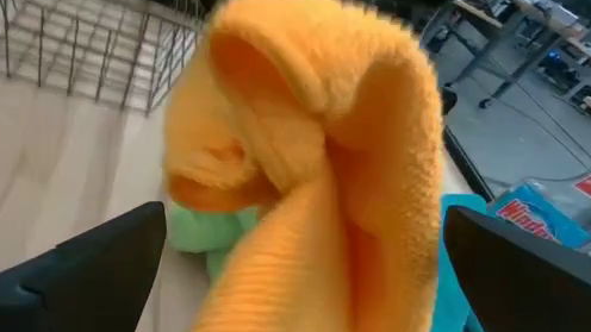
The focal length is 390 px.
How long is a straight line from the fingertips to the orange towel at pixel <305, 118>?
about 0.039 m
